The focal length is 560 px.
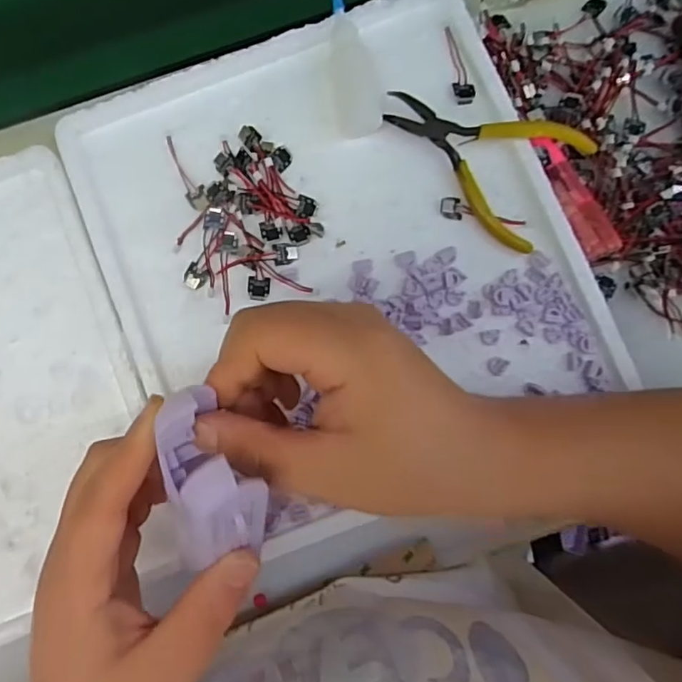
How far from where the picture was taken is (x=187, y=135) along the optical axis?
12.28 inches

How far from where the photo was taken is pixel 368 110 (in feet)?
1.045

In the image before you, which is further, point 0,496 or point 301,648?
point 0,496

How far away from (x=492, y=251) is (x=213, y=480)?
22.6cm

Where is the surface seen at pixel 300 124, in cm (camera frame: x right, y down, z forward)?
(-2.6, -13.0, 32.6)

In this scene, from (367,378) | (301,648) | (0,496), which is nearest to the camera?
(367,378)

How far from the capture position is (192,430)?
0.653ft

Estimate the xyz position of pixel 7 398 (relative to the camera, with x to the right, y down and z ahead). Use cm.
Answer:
(-19.1, 3.2, 29.5)

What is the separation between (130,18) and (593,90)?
0.979 feet

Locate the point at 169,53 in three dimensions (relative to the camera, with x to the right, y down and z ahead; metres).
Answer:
(-0.123, -0.207, 0.370)

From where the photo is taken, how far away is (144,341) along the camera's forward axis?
30.2 cm

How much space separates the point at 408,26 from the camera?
336 mm

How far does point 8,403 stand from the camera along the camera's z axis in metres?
0.294

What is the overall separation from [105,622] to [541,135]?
0.324 meters

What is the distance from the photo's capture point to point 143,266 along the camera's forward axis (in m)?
0.306

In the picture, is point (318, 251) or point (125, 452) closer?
point (125, 452)

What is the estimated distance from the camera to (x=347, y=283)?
1.069ft

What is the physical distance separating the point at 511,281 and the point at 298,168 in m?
0.137

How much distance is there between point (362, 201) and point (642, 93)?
0.617 ft

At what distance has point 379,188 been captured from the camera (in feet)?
1.085

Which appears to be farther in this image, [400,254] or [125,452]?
[400,254]

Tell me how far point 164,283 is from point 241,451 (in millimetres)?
145

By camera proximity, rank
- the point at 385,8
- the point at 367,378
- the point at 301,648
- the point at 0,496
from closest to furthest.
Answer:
the point at 367,378
the point at 301,648
the point at 0,496
the point at 385,8
